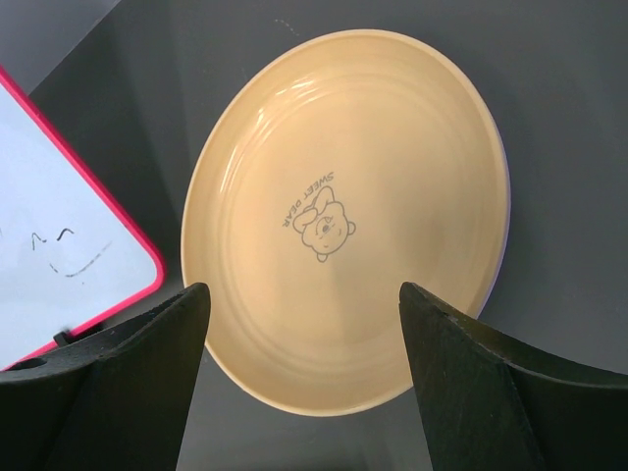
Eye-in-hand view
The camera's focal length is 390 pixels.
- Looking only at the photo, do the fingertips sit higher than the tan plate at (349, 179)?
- no
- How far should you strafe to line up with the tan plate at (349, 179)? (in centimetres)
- 2.4 centimetres to the right
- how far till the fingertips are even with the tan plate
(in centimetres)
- 8.4 centimetres
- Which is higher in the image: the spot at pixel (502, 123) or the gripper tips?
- the spot at pixel (502, 123)
